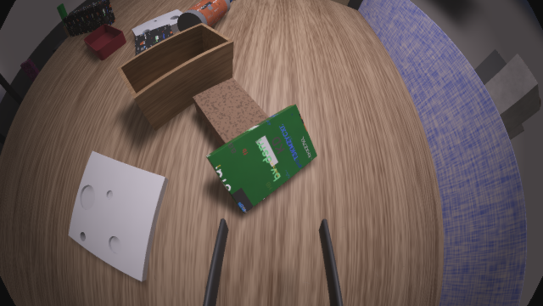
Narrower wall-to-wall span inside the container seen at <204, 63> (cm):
7
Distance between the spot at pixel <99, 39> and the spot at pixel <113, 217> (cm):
50
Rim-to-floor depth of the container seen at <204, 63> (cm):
7
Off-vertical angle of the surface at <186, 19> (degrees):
0
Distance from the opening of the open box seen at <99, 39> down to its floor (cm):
3
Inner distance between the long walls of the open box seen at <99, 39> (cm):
7
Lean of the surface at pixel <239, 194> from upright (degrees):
57
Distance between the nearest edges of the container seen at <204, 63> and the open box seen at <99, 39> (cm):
20
